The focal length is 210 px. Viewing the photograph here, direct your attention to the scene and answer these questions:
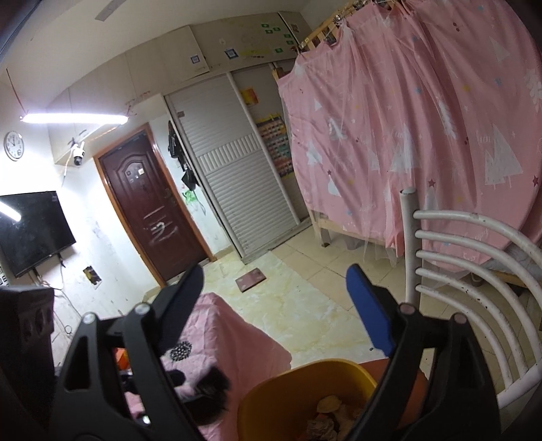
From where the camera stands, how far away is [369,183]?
1110 mm

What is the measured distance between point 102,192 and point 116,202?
258mm

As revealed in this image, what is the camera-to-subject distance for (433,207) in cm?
74.4

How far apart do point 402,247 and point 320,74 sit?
112.8cm

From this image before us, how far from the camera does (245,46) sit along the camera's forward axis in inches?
73.26

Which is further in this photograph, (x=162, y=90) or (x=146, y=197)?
(x=146, y=197)

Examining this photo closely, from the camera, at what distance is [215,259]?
266.8cm

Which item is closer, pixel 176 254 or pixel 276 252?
pixel 276 252

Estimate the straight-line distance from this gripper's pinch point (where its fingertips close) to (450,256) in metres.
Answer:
0.267

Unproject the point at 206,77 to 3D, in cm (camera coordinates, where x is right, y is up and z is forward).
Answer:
(-71.4, 143.2, 177.0)

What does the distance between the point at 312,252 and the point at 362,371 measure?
65.37 inches

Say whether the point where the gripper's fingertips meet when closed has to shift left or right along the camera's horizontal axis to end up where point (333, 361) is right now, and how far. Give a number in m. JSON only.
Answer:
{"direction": "right", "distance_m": 0.097}

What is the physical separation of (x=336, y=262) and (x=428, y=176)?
40.64 inches

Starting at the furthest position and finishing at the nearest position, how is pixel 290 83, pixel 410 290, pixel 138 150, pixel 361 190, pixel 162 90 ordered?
pixel 138 150 → pixel 162 90 → pixel 290 83 → pixel 361 190 → pixel 410 290

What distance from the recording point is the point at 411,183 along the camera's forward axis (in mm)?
807

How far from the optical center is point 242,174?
2093mm

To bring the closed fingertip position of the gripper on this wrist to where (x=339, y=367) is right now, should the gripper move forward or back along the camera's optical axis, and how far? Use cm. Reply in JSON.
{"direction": "forward", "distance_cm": 14.3}

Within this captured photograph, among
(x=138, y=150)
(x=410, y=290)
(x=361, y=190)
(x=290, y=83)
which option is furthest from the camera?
(x=138, y=150)

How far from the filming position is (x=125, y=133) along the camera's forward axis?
6.632ft

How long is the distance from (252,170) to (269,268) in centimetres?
99.4

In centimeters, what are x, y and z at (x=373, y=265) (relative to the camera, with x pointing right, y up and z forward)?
(68.5, -35.8, 130.9)

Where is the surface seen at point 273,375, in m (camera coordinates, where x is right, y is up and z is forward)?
(-0.003, -0.361, 0.363)

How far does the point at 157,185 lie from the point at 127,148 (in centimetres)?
68.5

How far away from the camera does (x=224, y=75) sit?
187.7 cm

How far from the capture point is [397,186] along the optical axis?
0.885m

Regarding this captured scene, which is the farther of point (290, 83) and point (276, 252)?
point (276, 252)

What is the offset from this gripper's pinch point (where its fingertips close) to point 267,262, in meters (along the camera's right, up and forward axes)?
(-0.075, -0.448, 1.942)
